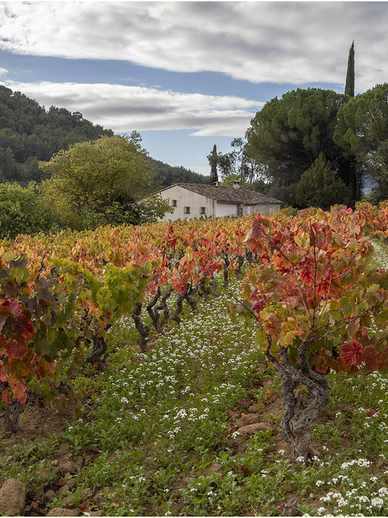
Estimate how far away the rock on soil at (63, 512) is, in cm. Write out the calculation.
Edge pixels: (46, 513), (80, 513)
Real size ~ 26.1 cm
Size in the image = 80 - 46 = 34 px
Focal length ~ 440 px
Distance from the camera = focal length * real size / size in the image = 440 * 26.1 / 34 = 337.8 cm
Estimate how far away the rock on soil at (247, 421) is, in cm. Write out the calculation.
Edge pixels: (233, 423), (260, 416)
Real size ~ 29.0 cm
Size in the image = sqrt((260 - 233)**2 + (423 - 416)**2) = 28 px
Distance from the camera = focal length * real size / size in the image = 440 * 29.0 / 28 = 455.7 cm
